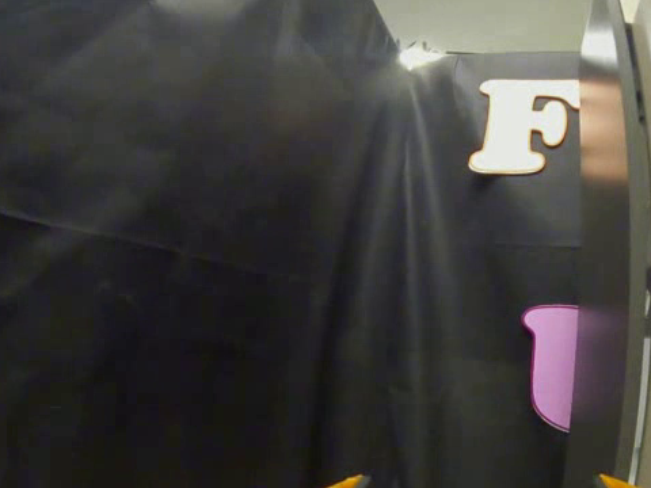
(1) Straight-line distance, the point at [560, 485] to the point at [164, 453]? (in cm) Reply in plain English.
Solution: About 82.9 cm.
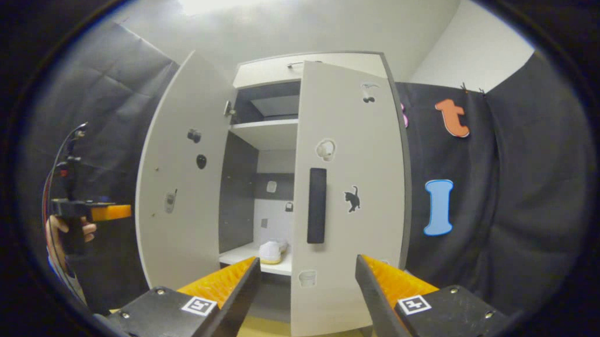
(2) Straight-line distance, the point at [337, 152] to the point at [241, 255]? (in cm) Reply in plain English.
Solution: About 46.6 cm.
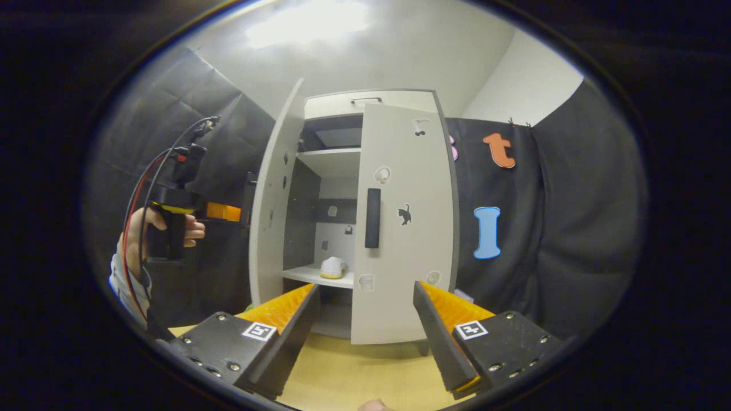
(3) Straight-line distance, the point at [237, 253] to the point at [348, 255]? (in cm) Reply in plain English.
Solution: About 60.1 cm.
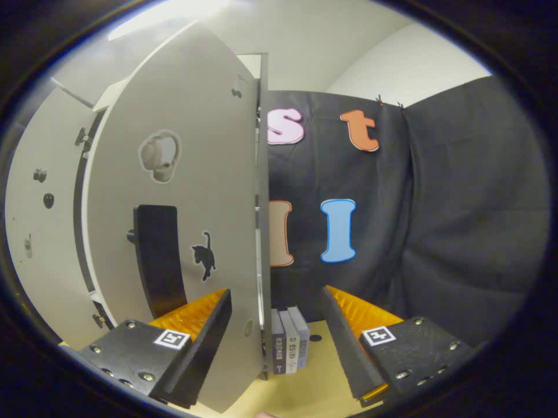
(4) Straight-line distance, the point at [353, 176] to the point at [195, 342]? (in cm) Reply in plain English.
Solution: About 89.6 cm.
